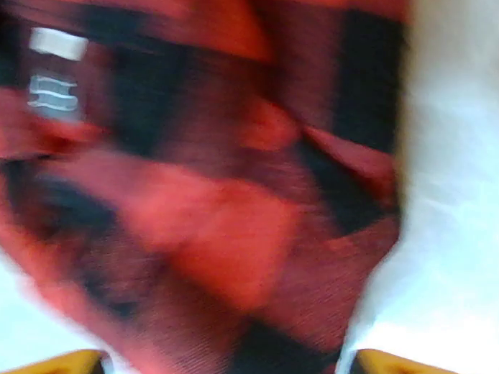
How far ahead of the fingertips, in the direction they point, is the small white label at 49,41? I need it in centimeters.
11.1

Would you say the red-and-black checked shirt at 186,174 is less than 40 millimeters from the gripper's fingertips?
no

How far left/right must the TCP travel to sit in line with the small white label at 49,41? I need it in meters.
left by 0.064

